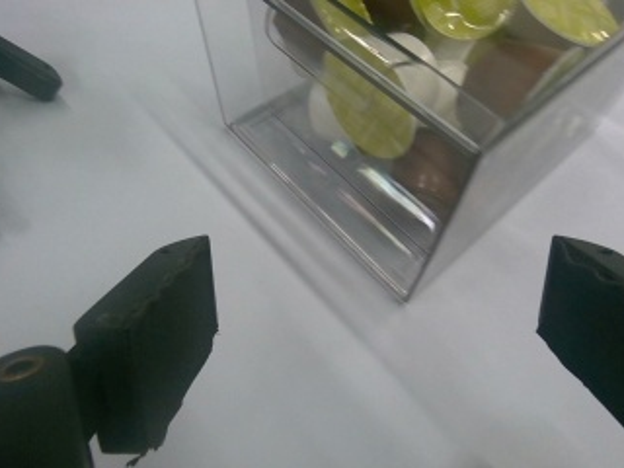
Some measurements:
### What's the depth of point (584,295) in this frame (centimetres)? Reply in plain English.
Point (584,295) sits about 8.0 centimetres away.

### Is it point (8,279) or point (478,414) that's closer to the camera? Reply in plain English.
It's point (478,414).

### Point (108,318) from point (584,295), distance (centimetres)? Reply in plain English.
About 8.6 centimetres.

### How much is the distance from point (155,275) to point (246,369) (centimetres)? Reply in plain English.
Roughly 12.4 centimetres.

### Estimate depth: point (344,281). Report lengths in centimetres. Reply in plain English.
About 21.3 centimetres.

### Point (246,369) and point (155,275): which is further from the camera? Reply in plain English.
Point (246,369) is further.

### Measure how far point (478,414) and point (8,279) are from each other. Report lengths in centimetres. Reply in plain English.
roughly 23.0 centimetres

